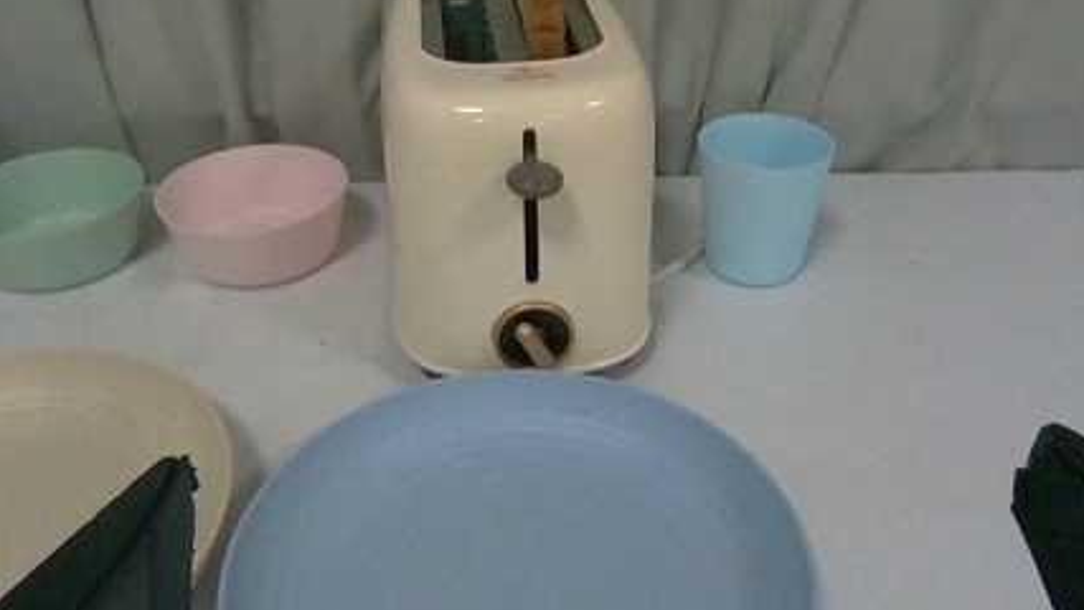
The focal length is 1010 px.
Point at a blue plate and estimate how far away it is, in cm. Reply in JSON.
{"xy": [519, 598], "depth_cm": 40.2}
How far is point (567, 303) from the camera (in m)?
0.485
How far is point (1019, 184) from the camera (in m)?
0.697
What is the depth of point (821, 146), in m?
0.581
